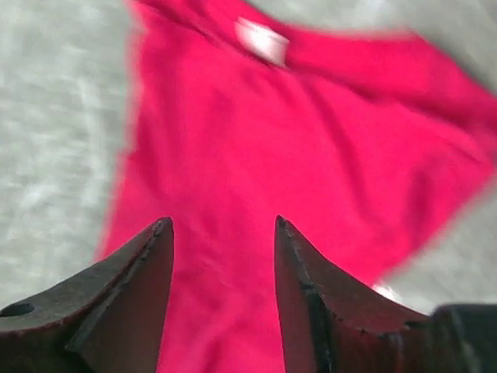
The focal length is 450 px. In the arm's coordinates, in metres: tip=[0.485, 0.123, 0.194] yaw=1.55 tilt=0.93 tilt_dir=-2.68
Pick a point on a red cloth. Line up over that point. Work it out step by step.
Red cloth: pixel (363, 141)
Where the gripper would land: (362, 184)
Gap right in the image ~ -0.001 m
Gap up in the image ~ 0.027 m
Image right, in the arm's axes = (cos(yaw), sin(yaw)) = (cos(1.55), sin(1.55)) = (0.021, 1.000)
Image up, in the arm's axes = (-sin(yaw), cos(yaw)) = (-1.000, 0.021)
Move = gap right * image right + gap up * image up = -0.001 * (0.021, 1.000) + 0.027 * (-1.000, 0.021) = (-0.027, 0.000) m
New position = tip + move = (0.485, 0.123) + (-0.027, 0.000) = (0.458, 0.123) m
Length of the move = sqrt((-0.027)**2 + 0.000**2) = 0.027 m
Lined up to begin with (within 0.02 m)? 0.027 >= 0.02, so no
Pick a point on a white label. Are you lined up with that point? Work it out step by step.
White label: pixel (257, 36)
Where the gripper would land: (362, 184)
Gap right in the image ~ -0.082 m
Gap up in the image ~ 0.101 m
Image right, in the arm's axes = (cos(yaw), sin(yaw)) = (cos(1.55), sin(1.55)) = (0.021, 1.000)
Image up, in the arm's axes = (-sin(yaw), cos(yaw)) = (-1.000, 0.021)
Move = gap right * image right + gap up * image up = -0.082 * (0.021, 1.000) + 0.101 * (-1.000, 0.021) = (-0.103, -0.080) m
New position = tip + move = (0.485, 0.123) + (-0.103, -0.080) = (0.382, 0.043) m
Length of the move = sqrt((-0.103)**2 + (-0.080)**2) = 0.130 m
Lined up (within 0.02 m)? 0.130 >= 0.02, so no
